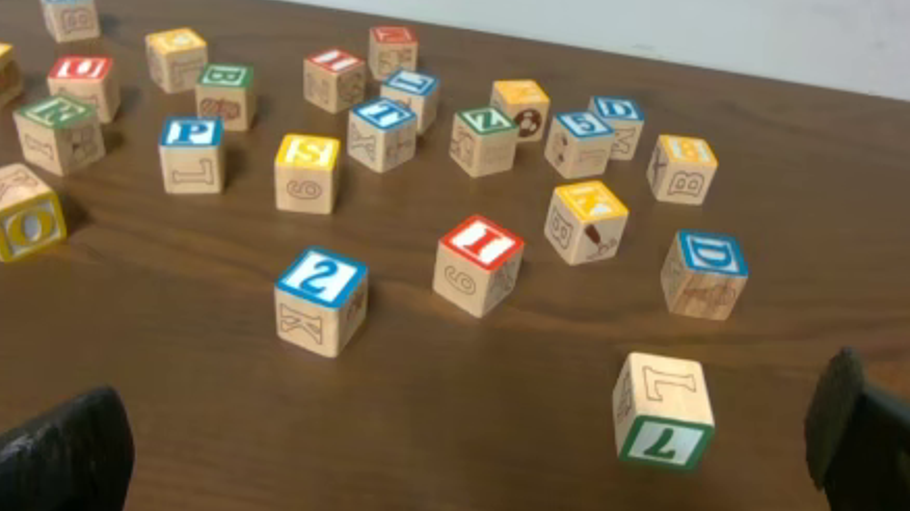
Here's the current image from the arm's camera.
Operator: Sweeping upward from the bottom border of the picture, would the yellow-faced cube near (x=9, y=202) be reached after the block near (x=325, y=283)?
1: yes
2: no
Robot: 1: yes
Operator: After mirroring the image horizontally, which of the two has the smaller x coordinate, the yellow-faced cube near (x=9, y=202) or the block near (x=325, y=283)?
1: the yellow-faced cube
2: the block
Robot: 2: the block
Operator: Reading across the image the way English is read, which one comes later, the yellow-faced cube near (x=9, y=202) or the block near (x=325, y=283)?
1: the yellow-faced cube
2: the block
Robot: 2: the block
